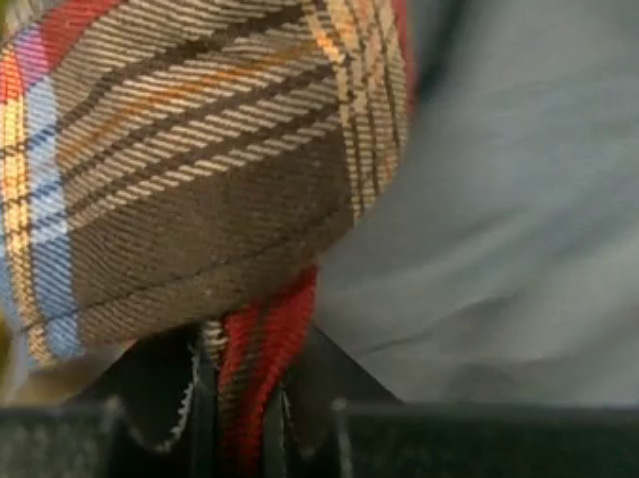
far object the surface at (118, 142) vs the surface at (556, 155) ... surface at (556, 155)
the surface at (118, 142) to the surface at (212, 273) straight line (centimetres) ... 2
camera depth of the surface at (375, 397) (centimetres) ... 8
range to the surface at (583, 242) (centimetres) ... 29
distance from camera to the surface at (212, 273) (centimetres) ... 9
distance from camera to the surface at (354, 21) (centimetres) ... 8
